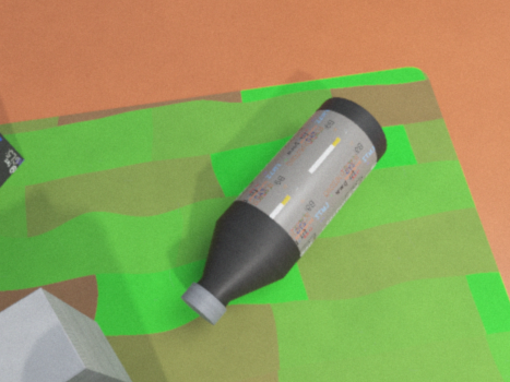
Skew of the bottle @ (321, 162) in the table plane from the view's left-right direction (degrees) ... 51
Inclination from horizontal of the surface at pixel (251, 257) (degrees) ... 35
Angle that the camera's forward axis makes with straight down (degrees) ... 28
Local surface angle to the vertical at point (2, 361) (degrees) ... 90
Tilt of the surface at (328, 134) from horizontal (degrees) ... 5
